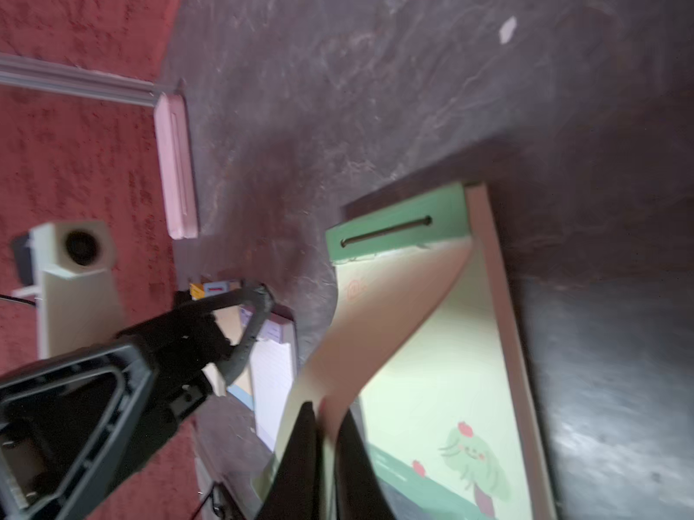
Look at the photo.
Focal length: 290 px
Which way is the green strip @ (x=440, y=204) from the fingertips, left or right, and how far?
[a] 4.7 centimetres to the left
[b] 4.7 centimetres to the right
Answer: [b] 4.7 centimetres to the right
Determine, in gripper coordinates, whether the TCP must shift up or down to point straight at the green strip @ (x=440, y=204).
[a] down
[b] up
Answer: [b] up
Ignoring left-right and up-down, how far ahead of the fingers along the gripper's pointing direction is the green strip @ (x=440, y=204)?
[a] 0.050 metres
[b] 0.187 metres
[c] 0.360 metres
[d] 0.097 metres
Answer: [a] 0.050 metres
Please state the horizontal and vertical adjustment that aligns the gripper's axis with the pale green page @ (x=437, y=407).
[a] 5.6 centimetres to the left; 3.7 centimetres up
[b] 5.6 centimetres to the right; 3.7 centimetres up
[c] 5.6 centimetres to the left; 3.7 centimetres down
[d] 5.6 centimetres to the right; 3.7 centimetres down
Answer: [d] 5.6 centimetres to the right; 3.7 centimetres down
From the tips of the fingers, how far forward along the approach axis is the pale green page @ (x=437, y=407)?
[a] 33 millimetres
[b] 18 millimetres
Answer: [a] 33 millimetres
